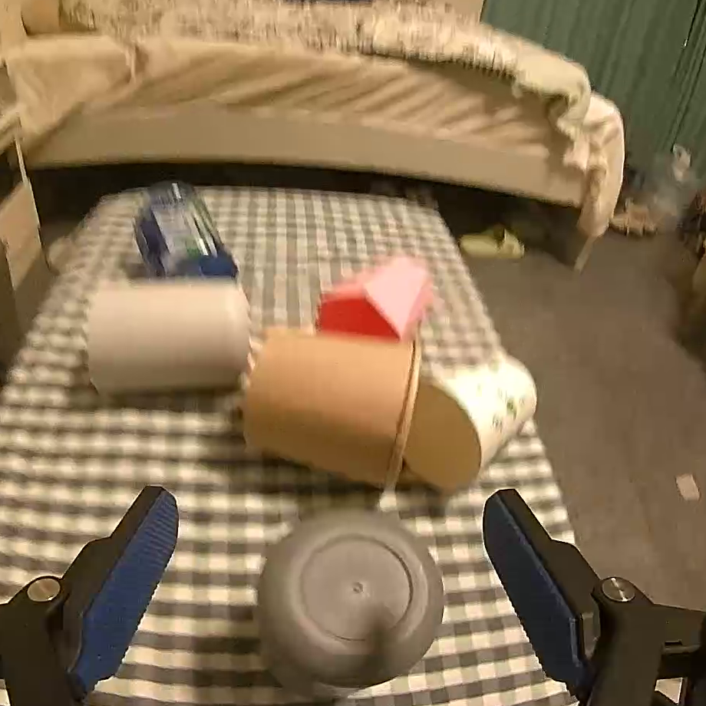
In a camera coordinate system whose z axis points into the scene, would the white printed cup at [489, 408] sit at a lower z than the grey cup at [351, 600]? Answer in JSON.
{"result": "no"}
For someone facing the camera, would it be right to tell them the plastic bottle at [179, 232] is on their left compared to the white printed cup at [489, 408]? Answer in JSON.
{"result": "no"}
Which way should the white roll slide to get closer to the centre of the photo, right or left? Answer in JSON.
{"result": "right"}
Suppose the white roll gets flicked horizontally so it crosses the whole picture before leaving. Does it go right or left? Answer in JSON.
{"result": "right"}
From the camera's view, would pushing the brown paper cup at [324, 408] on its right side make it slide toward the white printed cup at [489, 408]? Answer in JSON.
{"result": "no"}
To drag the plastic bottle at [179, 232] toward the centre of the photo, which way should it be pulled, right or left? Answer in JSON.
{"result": "right"}
